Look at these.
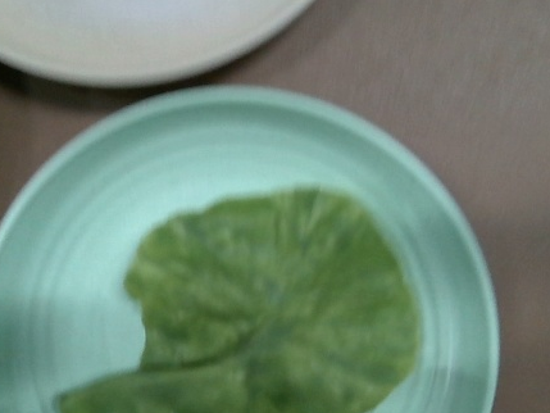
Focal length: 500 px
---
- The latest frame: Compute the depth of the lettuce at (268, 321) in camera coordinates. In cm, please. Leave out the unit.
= 19.3
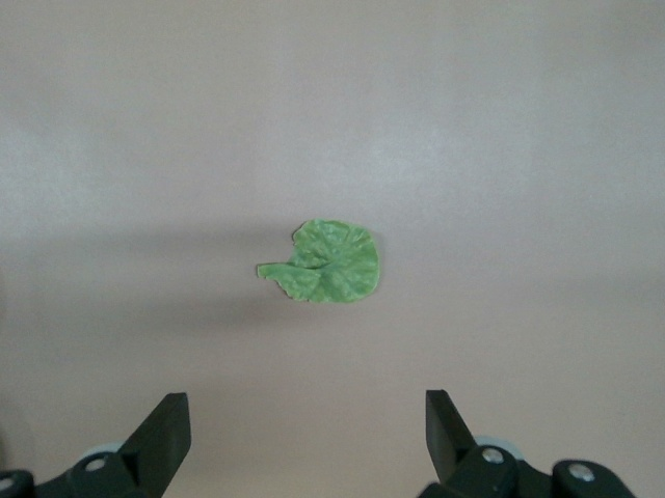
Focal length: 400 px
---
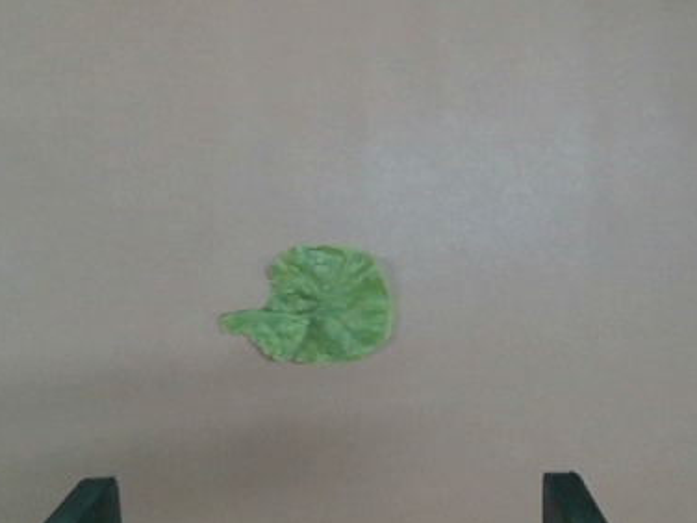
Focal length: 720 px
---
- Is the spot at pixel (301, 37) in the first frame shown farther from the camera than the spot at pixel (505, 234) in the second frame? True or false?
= False
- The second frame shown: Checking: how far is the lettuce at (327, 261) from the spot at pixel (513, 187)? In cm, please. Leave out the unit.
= 24.3
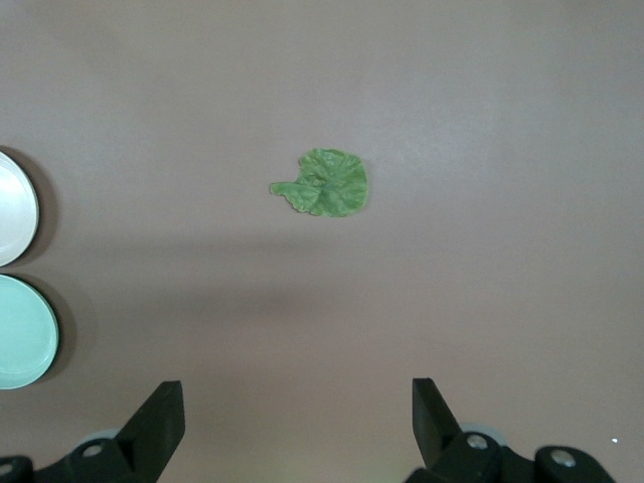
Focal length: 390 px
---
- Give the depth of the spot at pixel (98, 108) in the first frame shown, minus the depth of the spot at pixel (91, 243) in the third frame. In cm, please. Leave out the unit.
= -43.7
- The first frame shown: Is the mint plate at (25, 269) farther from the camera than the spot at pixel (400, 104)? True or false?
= False
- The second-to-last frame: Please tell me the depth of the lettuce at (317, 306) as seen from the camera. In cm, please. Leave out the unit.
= 62.9
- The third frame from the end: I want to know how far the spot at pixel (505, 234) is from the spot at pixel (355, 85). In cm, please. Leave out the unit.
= 25.5
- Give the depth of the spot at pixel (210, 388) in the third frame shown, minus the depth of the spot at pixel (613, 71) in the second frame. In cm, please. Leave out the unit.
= 16.2
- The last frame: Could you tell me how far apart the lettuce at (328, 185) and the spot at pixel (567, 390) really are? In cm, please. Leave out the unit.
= 50.7
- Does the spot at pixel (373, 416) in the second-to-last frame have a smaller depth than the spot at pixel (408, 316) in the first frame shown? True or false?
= False
